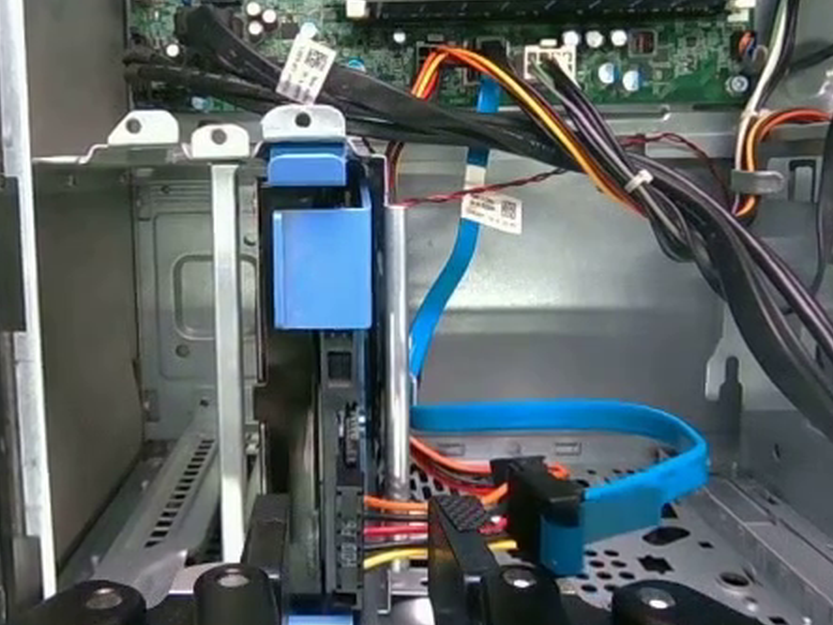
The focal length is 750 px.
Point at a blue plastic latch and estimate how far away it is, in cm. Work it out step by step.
Location: (316, 162)
Endpoints: (269, 165), (346, 165)
Size in pixels = 346 - 269 = 77 px
Actual size ≈ 1.6 cm
Distance = focal length * actual size / size in pixels = 750 * 1.6 / 77 = 15.6 cm
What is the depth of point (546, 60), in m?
0.26
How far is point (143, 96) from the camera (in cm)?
29.3
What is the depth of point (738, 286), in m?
0.21
